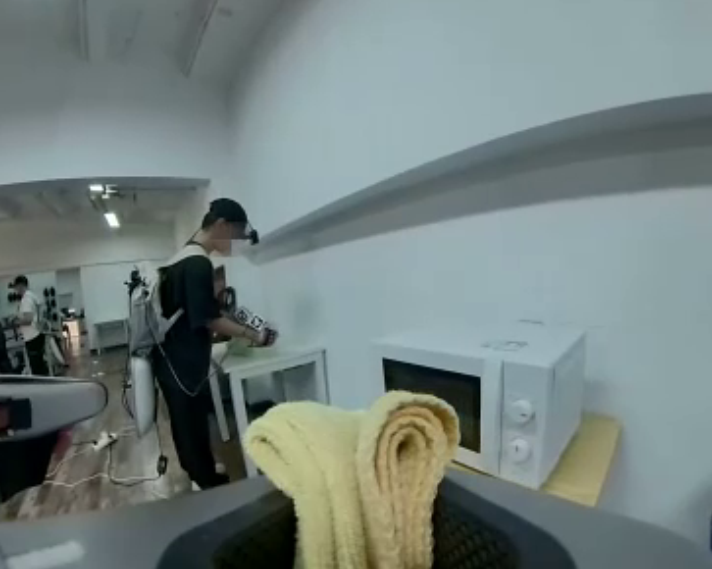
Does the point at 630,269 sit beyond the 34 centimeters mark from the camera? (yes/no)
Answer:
Yes
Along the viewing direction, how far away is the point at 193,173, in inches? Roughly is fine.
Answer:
100 inches
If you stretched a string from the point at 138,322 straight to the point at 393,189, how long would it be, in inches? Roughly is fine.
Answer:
49 inches
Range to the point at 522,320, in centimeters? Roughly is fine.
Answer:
83 centimeters
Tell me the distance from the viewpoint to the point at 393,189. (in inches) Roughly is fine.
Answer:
47 inches
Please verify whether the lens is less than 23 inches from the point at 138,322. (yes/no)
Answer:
No
